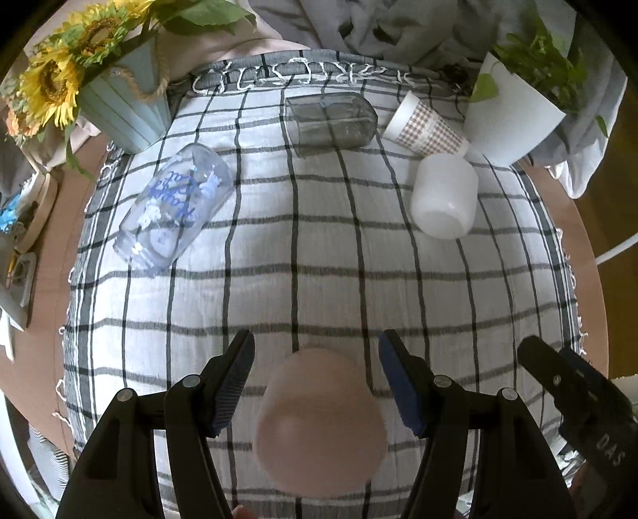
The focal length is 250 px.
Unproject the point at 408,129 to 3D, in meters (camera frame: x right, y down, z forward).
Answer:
(0.102, -0.155, 0.224)

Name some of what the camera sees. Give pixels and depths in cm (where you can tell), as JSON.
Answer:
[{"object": "checked cloth", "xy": [319, 256], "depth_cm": 22.0}, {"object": "pink cup", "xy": [321, 423]}]

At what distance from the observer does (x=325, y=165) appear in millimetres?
255

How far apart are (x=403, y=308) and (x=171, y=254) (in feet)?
0.695

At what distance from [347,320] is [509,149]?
13.55 inches

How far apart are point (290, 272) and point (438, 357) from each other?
155 millimetres

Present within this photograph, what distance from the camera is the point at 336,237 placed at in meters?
0.226

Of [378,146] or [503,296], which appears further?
[378,146]

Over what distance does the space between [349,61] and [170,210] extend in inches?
14.29

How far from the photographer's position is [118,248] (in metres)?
0.160

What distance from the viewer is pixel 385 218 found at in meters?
0.235

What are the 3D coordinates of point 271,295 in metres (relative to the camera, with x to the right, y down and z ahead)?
(-0.038, 0.021, 0.208)

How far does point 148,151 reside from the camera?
0.875 feet

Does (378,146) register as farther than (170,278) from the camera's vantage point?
Yes

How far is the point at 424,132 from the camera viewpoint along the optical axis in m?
0.220

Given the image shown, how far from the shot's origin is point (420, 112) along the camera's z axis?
0.688ft

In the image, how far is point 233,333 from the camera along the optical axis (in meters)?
0.196
